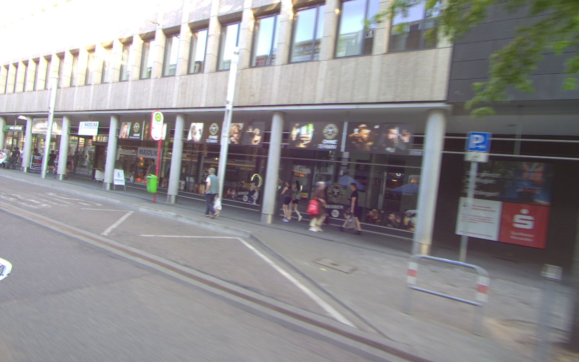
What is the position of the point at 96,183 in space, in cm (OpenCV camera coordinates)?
(-1284, -34, 1963)

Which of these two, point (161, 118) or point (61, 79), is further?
point (61, 79)

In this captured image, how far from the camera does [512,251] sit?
9401mm

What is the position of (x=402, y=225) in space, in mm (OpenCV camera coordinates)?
(4227, 1340, 11276)

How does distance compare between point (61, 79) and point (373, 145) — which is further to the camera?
point (61, 79)

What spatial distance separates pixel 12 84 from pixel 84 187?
13.8 meters

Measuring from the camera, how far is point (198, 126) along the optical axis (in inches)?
494

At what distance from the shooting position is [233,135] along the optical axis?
11.5m

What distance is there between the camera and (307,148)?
9915mm

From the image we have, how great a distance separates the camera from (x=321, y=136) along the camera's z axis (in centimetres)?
968

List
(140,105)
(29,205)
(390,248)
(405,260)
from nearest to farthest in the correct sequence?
1. (405,260)
2. (390,248)
3. (29,205)
4. (140,105)

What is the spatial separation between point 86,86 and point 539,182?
837 inches

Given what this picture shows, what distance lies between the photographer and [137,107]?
14018 mm

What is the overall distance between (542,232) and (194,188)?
606 inches

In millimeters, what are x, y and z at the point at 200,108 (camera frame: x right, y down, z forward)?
(-3657, -3142, 12005)

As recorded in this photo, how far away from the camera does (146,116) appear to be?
1457 cm

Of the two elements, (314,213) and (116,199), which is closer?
(314,213)

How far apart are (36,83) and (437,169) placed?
84.6ft

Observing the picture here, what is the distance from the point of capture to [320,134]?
970 cm

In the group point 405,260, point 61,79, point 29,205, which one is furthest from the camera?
point 61,79

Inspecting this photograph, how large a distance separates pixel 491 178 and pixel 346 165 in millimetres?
6172

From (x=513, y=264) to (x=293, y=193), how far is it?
7.38 m

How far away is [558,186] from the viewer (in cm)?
896
